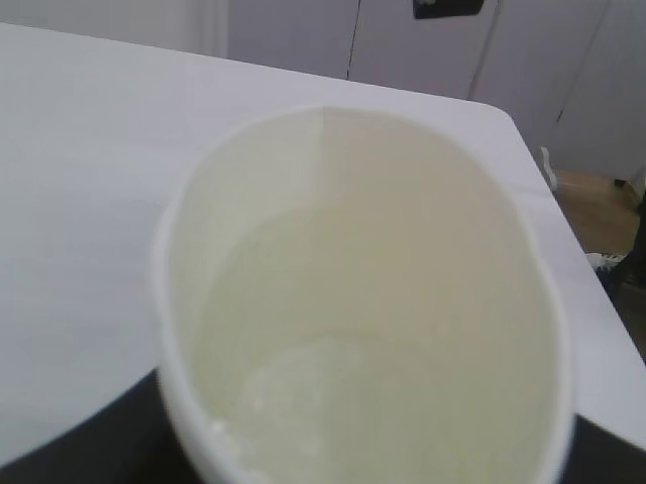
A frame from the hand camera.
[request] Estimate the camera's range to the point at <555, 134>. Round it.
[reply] It's about 184 cm away.
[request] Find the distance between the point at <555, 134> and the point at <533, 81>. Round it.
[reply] Just about 25 cm.
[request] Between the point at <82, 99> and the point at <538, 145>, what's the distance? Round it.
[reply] 180 cm
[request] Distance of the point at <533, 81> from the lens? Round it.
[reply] Around 171 cm.
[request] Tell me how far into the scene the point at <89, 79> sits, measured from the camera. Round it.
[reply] Somewhere near 41 cm.
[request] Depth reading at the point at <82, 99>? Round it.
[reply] Roughly 38 cm from the viewpoint.
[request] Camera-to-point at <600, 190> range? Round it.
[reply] 199 cm.
